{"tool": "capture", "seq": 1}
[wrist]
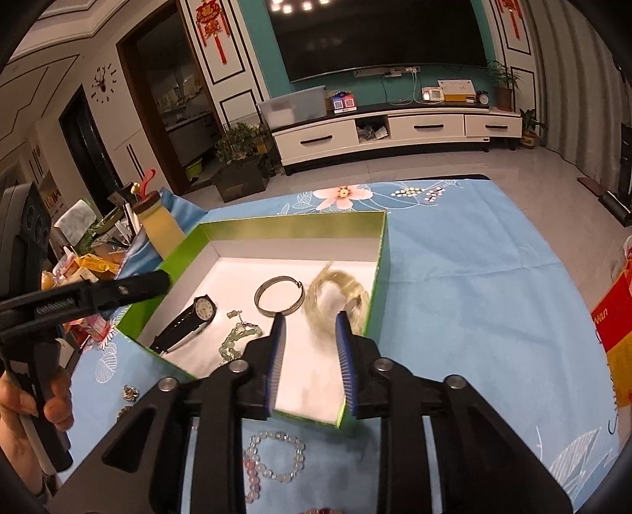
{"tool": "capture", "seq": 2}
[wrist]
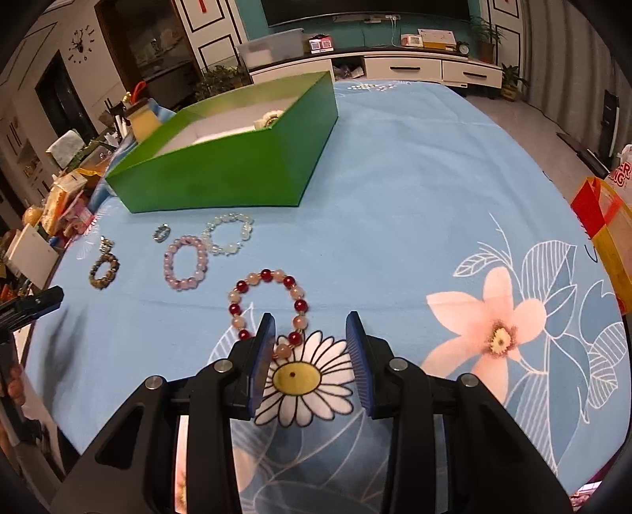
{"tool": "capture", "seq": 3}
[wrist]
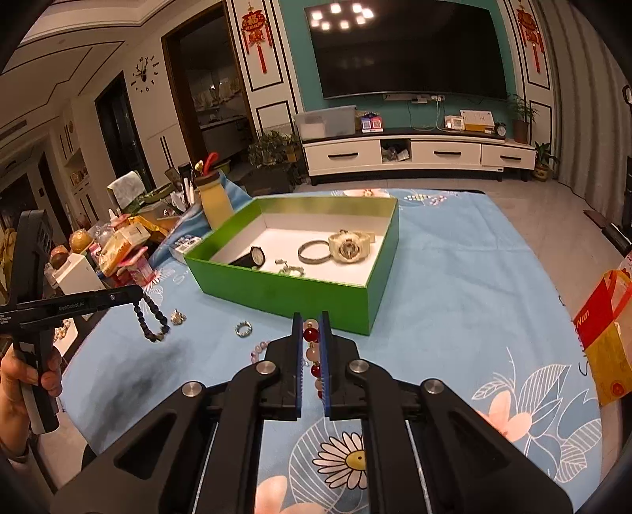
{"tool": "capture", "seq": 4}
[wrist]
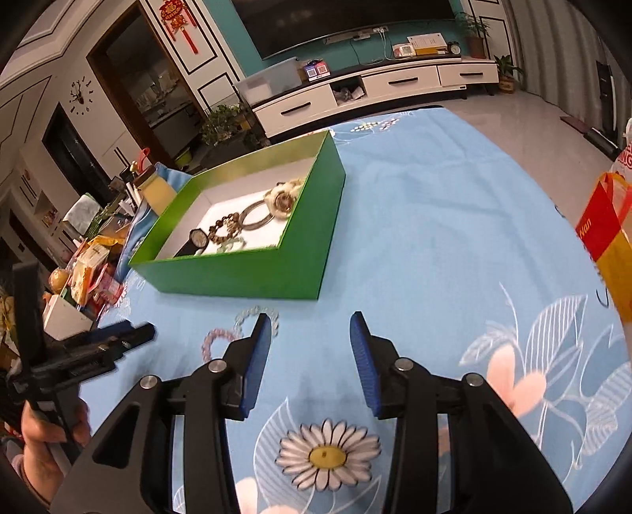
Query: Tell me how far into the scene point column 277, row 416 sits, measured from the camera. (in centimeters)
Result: Approx. 15.9 centimetres.
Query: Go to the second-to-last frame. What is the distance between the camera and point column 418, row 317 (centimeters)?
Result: Approx. 25.6 centimetres.
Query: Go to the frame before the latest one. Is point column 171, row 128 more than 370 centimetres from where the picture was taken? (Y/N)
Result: N.
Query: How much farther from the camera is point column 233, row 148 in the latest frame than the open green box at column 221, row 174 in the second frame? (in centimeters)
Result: 146.2 centimetres.
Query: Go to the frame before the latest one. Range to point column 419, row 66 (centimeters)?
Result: Approx. 137.4 centimetres.
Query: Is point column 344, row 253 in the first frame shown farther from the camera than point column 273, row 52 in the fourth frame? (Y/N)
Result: N.
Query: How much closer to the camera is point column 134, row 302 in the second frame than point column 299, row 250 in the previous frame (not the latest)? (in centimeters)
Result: 22.2 centimetres.
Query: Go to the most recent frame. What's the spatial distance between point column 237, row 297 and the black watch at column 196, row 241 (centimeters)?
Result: Approx. 13.8 centimetres.
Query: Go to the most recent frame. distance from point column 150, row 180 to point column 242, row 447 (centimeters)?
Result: Approx. 51.7 centimetres.
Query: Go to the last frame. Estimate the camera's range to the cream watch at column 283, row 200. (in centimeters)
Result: Approx. 29.8 centimetres.
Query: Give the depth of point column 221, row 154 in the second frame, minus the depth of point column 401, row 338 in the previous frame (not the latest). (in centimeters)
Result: -6.9 centimetres.
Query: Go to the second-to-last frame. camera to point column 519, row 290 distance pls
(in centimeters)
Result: Approx. 23.7 centimetres.
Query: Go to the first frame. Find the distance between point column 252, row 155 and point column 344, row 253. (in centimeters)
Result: Approx. 178.9 centimetres.
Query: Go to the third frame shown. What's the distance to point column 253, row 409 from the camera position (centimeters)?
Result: Approx. 5.6 centimetres.
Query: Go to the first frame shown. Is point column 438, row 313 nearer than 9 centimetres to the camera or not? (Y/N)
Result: N.
